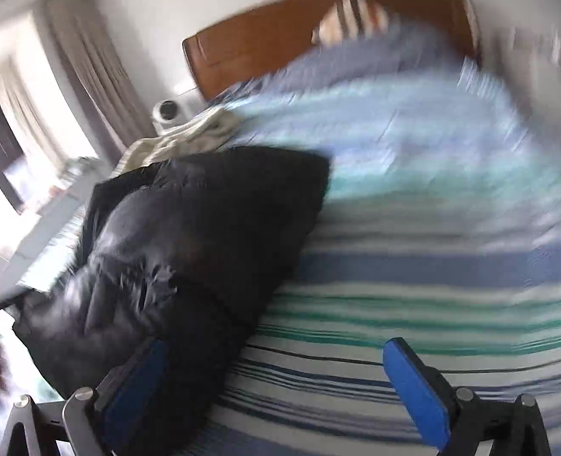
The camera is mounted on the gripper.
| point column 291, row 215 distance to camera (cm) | 27.5 |
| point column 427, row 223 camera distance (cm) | 27.3 |
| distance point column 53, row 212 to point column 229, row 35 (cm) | 169.2 |
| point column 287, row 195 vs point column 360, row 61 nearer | point column 287, row 195 |
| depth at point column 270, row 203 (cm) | 26.6 |
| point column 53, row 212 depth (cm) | 137.1 |
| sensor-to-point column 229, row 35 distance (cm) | 130.3 |
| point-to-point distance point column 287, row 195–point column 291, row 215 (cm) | 2.2 |
